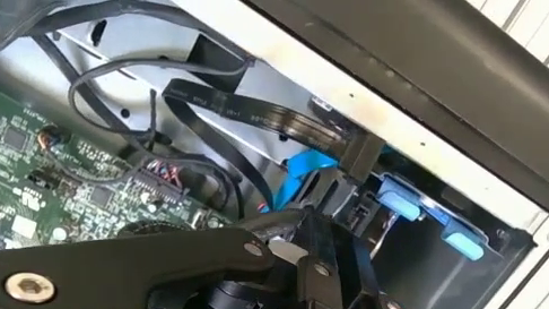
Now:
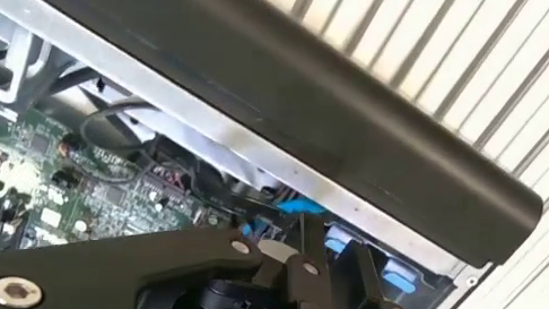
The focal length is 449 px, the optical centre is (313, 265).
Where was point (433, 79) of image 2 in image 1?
hidden
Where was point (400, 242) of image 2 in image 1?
[474, 188]
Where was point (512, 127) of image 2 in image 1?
hidden
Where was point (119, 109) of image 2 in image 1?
[115, 67]
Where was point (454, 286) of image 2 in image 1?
[533, 244]
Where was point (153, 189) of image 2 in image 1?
[145, 189]
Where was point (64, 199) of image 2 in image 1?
[41, 204]
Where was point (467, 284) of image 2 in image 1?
[548, 241]
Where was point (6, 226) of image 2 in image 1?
out of view
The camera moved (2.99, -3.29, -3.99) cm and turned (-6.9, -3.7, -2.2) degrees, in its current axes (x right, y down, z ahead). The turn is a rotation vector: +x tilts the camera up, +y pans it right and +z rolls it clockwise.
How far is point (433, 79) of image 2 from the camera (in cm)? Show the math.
Same point in image 1: hidden, so can't triangulate
Depth by eye ≈ 30.0 cm
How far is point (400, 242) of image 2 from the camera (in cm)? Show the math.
Same point in image 1: (474, 188)
Lens distortion: small
Corrected for the turn = (474, 188) rotated by (6.9, 3.7, 2.2) degrees = (517, 135)
Shift in x = 517 - 400 = 117 px
Pixels from centre = 517 - 313 = 204 px
Depth = (focal length * move right - pixels from centre * move ahead) / shift = (449 * 2.99 - 204 * (-3.99)) / 117 = (1342.51 - (-813.96)) / 117 = 2156.47 / 117 = 18.4 cm
